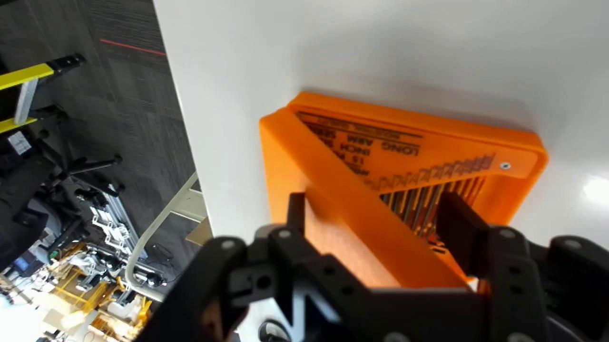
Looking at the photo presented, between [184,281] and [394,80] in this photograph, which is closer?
[184,281]

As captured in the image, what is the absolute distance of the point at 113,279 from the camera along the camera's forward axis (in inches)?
215.97

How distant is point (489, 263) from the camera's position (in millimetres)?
101

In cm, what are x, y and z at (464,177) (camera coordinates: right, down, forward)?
(8.4, 0.3, 18.9)

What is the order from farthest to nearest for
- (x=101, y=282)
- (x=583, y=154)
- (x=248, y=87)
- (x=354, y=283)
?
(x=101, y=282) → (x=248, y=87) → (x=583, y=154) → (x=354, y=283)

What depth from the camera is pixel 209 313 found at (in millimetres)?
88

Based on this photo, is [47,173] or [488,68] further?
[47,173]

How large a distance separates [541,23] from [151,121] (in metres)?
2.742

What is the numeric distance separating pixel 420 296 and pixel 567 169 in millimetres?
147

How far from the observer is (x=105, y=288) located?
18.270ft

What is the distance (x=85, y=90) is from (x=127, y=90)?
45.3 centimetres

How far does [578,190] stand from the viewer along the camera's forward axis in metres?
0.193

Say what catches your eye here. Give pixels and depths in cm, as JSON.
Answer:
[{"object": "tilted lid", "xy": [352, 190], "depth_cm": 16.4}]

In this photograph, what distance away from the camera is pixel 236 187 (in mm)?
299

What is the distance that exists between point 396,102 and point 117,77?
2620 mm

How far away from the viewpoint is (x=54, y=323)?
547.0cm

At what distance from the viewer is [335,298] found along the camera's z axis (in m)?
0.083

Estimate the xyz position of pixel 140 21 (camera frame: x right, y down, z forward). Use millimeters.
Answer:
(-943, -850, 1968)
